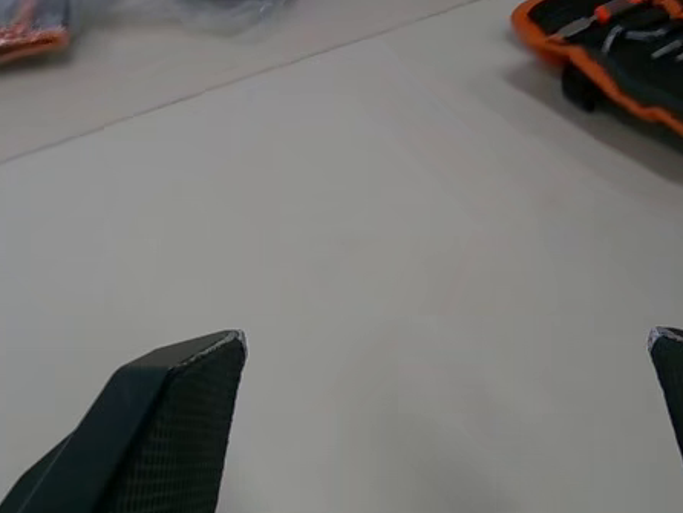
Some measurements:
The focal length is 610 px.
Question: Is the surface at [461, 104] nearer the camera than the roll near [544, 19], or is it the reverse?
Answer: The surface at [461, 104] is nearer.

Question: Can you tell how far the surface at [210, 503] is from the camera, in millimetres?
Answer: Somewhere near 86 millimetres.

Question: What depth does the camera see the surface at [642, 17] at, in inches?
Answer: I'd estimate 13.6 inches.

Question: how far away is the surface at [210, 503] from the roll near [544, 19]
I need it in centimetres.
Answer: Estimated: 34.6 centimetres.

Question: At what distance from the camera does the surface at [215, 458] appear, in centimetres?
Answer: Its depth is about 8.9 centimetres.

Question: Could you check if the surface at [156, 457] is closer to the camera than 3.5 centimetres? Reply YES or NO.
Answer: NO

